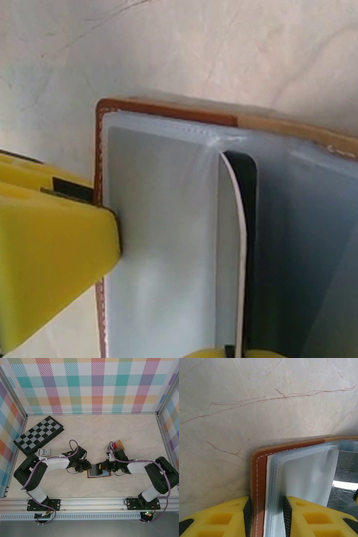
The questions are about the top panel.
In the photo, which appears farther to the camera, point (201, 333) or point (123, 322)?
point (123, 322)

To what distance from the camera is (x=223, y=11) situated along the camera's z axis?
0.119 meters

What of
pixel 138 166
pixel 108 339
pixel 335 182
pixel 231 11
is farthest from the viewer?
pixel 108 339

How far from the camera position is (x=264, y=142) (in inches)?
4.23

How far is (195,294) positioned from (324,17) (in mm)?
68

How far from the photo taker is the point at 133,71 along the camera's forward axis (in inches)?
6.04

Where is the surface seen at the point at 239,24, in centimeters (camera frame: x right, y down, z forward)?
(1.3, -3.3, 11.5)

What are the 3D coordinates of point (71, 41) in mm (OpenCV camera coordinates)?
(-35, -45, 184)

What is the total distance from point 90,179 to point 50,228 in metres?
0.059

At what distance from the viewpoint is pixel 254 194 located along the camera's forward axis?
10.0 centimetres

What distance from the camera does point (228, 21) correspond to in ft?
0.386

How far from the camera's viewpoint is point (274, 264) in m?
0.108

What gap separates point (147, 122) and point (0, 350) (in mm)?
63

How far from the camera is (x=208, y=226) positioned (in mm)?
121

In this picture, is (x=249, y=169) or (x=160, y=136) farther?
(x=160, y=136)

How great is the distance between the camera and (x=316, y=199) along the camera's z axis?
97 millimetres

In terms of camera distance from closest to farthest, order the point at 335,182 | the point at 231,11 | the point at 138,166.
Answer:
1. the point at 335,182
2. the point at 231,11
3. the point at 138,166

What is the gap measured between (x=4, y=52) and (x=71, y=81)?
6.5 cm

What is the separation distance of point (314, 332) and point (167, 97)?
7.0 centimetres

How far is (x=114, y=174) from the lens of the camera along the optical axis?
0.150m

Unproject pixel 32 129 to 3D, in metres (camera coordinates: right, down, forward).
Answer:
(-0.058, -0.020, 0.224)

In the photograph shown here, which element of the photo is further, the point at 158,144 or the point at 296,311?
the point at 158,144
